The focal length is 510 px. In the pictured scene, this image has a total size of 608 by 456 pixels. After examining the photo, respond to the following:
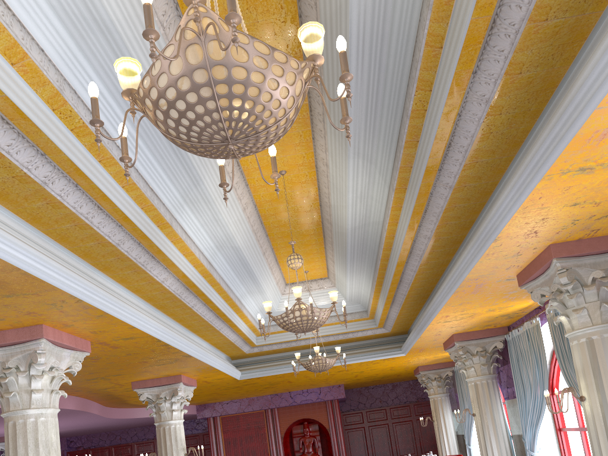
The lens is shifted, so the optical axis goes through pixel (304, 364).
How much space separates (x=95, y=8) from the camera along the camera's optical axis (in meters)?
3.19

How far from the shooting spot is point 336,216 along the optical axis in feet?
23.4

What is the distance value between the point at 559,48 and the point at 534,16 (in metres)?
0.41

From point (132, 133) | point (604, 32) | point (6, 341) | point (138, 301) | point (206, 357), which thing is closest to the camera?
point (604, 32)

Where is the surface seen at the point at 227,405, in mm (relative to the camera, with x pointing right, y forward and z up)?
(-2545, 16960, -1352)

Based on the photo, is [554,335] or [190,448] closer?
[554,335]

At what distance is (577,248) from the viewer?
5.20 m

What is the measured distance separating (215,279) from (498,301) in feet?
13.8

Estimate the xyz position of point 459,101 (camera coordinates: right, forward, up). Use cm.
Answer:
(114, 373, 194)

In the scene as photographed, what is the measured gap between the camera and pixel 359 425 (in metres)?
18.7

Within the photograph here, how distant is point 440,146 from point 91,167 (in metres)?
2.90

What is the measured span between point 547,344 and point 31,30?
848 cm

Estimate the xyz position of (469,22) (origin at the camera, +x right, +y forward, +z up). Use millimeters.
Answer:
(980, 3004, 2019)

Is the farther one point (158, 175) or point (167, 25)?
point (158, 175)

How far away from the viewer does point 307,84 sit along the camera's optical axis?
2130 millimetres

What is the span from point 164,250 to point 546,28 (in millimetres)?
4134

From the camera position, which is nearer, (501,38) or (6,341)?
(501,38)

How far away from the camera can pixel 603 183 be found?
392 cm

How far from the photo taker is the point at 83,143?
3.92 meters

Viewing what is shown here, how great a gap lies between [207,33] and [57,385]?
516 cm

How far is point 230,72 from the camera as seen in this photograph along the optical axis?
1868mm

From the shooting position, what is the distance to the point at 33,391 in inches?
223

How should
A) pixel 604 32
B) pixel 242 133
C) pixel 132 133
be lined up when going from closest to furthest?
pixel 242 133, pixel 604 32, pixel 132 133
